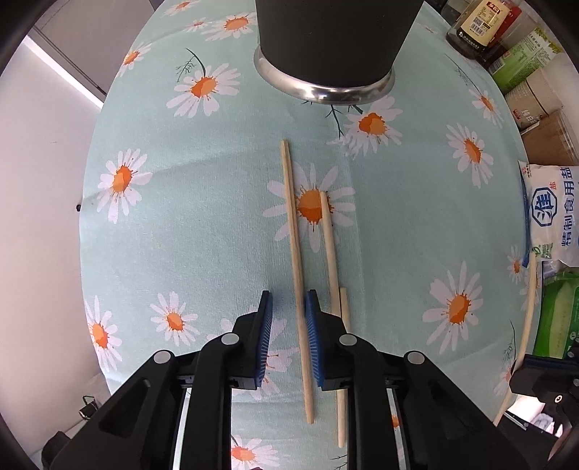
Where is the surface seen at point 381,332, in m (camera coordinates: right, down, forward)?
(0.058, 0.058, 0.127)

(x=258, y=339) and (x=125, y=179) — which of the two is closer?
(x=258, y=339)

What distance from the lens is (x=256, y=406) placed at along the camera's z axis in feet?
0.405

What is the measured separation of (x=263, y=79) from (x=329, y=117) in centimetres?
6.2

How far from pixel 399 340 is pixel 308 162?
0.131 metres

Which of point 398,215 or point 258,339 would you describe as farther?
point 398,215

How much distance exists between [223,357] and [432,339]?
0.465 feet

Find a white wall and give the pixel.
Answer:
[43,180]

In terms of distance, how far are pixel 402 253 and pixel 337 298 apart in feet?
0.167

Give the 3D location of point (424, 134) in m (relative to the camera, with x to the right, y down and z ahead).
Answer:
(0.103, -0.082, 0.135)

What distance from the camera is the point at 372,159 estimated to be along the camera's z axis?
0.438 ft

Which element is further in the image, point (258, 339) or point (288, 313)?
point (288, 313)

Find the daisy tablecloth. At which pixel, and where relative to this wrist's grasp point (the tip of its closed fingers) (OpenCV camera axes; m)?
(217, 217), offset (-0.045, -0.050, 0.001)

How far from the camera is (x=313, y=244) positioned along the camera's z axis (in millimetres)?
130

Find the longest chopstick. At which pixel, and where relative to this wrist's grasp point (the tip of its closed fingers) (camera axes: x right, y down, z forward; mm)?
[295, 253], offset (3, -28, -1)

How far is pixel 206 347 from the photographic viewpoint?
7.1 centimetres

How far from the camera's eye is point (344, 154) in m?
0.134

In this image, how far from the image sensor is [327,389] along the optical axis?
0.064m

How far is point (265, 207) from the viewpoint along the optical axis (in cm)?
13.2

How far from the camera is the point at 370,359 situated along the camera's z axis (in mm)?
65
